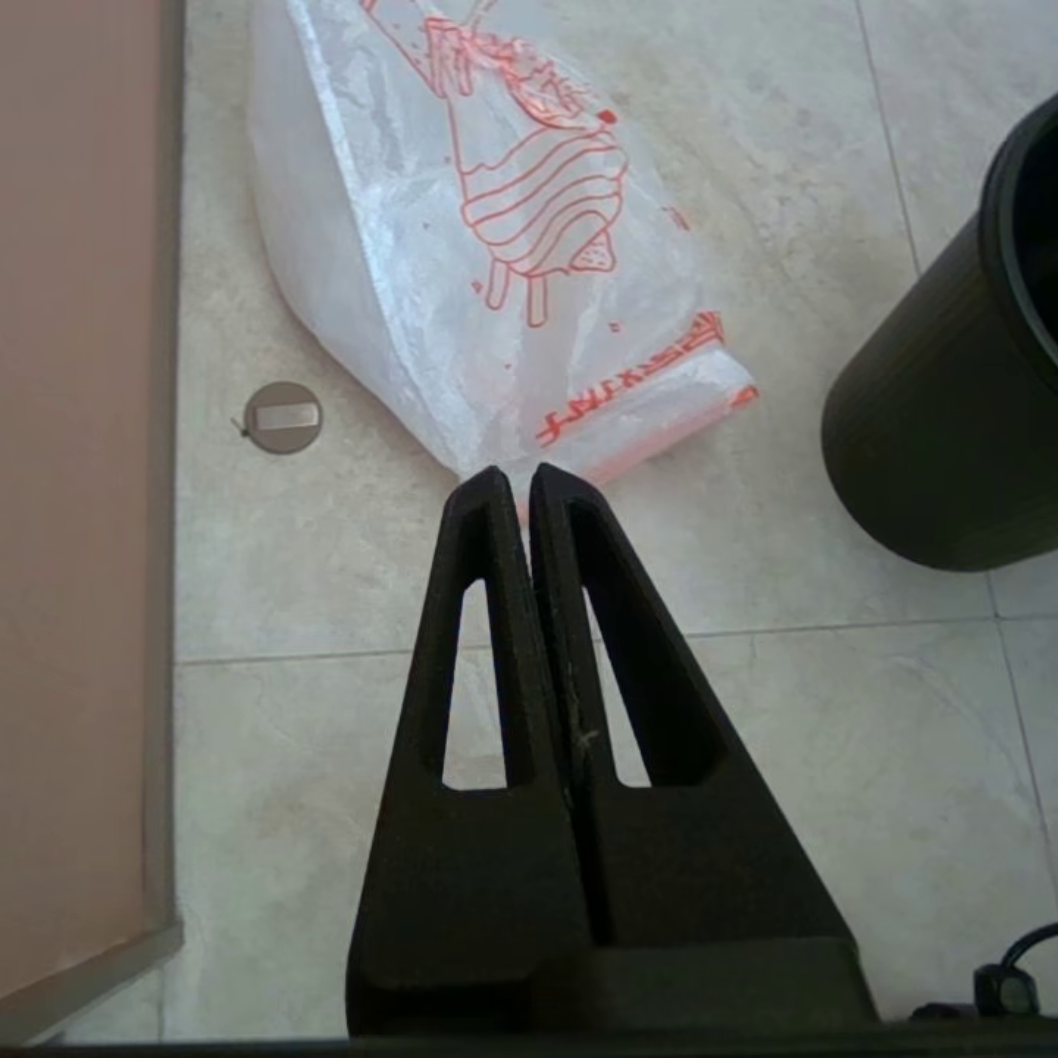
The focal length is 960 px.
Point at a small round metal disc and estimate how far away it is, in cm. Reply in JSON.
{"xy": [282, 409], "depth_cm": 72.9}
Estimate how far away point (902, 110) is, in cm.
87.1
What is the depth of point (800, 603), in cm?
70.7
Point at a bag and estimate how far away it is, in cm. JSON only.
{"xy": [472, 222], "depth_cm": 67.3}
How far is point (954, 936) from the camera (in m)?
0.648
